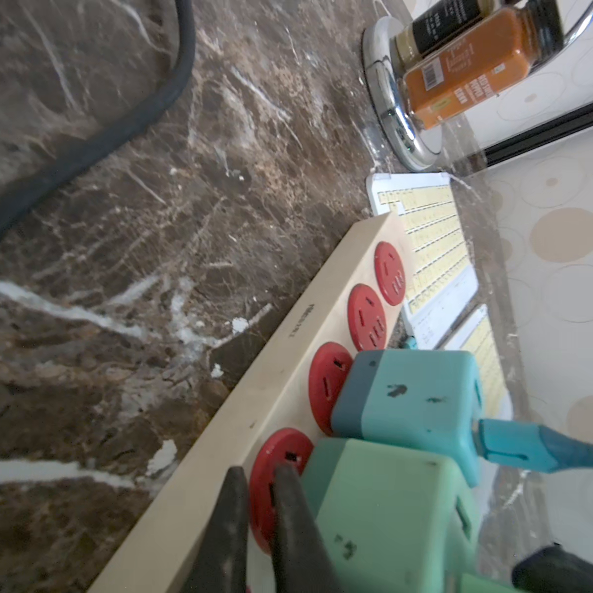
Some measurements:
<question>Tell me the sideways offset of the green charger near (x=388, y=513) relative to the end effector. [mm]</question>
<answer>Maybe 33 mm right.</answer>
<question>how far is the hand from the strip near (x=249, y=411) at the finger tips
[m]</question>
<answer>I'd put it at 0.026 m.</answer>
